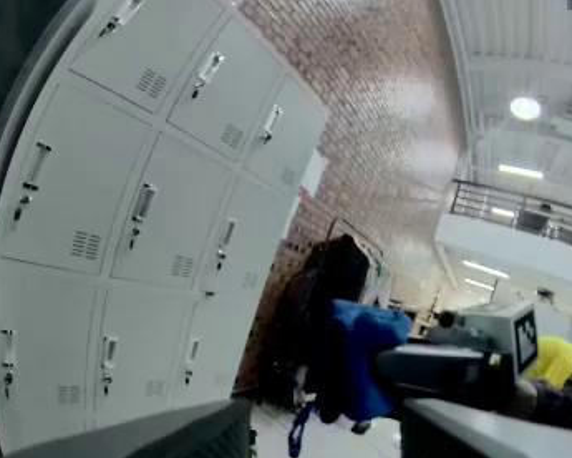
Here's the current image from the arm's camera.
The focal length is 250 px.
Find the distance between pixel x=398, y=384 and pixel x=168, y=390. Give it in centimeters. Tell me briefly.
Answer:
Straight-line distance, pixel x=398, y=384 to pixel x=168, y=390: 95.1cm.
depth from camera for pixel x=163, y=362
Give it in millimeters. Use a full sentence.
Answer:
Along the camera's viewing axis, pixel x=163, y=362 is 761mm out.
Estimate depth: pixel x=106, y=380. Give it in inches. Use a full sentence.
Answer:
Pixel x=106, y=380 lies at roughly 25.1in from the camera.
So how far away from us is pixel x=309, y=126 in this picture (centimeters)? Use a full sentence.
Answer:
The distance from the camera to pixel x=309, y=126 is 103.9cm.
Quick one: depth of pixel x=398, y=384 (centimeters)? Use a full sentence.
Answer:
Pixel x=398, y=384 appears at a camera distance of 12.7cm.
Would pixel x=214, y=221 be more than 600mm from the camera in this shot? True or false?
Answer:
True.
